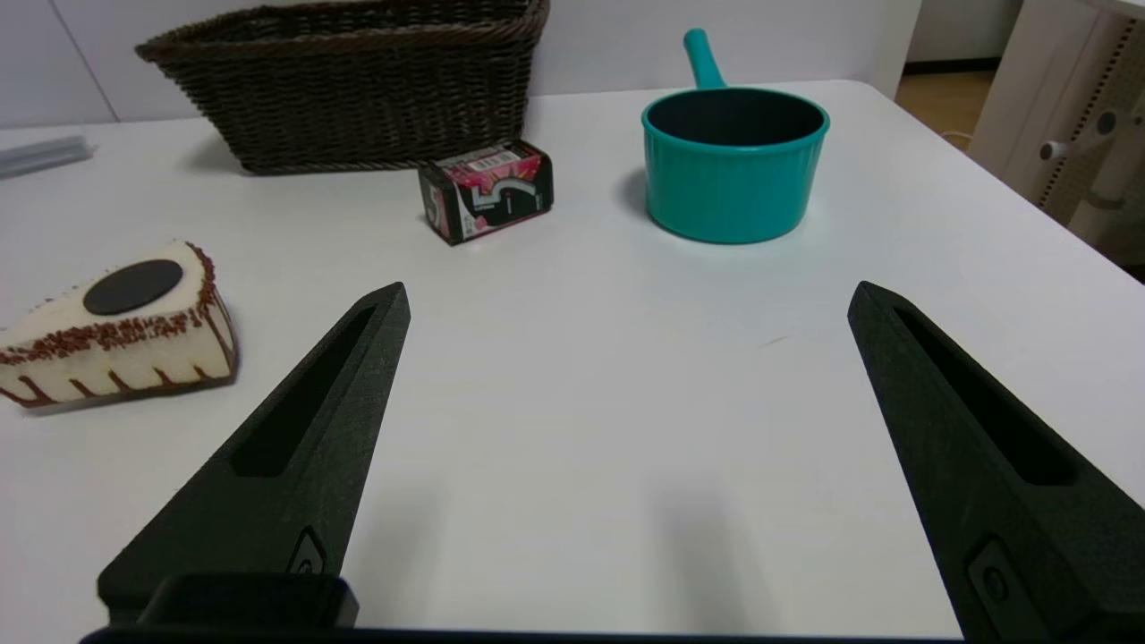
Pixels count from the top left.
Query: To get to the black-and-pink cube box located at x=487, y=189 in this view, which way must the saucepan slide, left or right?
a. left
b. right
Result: a
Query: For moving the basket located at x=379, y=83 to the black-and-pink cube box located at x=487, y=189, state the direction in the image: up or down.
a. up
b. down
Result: b
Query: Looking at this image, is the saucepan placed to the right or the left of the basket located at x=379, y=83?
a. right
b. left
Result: a
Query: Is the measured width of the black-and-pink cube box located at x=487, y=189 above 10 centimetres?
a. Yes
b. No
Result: b
